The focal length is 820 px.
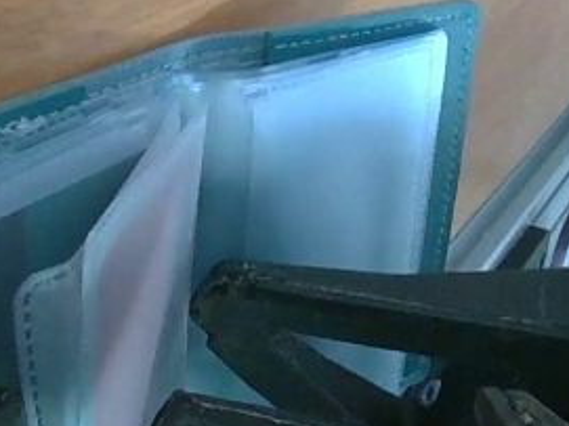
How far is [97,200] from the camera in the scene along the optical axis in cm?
11.9

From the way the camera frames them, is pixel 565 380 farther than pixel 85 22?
Yes

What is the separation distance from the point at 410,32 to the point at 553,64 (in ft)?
0.754

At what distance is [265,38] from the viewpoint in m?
0.155

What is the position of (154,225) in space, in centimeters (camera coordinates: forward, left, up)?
(11.9, 1.9, -0.2)

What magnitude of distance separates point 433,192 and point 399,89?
36 millimetres

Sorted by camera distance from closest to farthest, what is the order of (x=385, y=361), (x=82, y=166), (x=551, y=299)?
1. (x=82, y=166)
2. (x=551, y=299)
3. (x=385, y=361)

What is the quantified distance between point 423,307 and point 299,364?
2.7 cm

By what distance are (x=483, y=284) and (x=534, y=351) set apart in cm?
1.5

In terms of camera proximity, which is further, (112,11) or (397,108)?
(397,108)

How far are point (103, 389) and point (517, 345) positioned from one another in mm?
79

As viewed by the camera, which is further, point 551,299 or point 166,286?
point 551,299

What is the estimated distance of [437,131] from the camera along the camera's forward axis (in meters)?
0.190

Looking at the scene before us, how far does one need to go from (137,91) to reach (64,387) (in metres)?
0.052

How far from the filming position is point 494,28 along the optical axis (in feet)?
0.956

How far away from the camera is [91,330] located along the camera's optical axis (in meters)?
0.100

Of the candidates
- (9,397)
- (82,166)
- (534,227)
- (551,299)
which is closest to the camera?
(9,397)

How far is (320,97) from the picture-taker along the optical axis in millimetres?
157

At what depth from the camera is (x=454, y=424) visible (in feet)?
0.553

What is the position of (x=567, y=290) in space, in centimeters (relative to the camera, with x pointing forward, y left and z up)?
(15.8, -5.3, -1.4)

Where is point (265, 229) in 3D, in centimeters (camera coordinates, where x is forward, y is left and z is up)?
(16.2, 0.4, -0.3)

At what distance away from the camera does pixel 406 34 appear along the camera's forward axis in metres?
0.174

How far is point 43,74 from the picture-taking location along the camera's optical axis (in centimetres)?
11.7
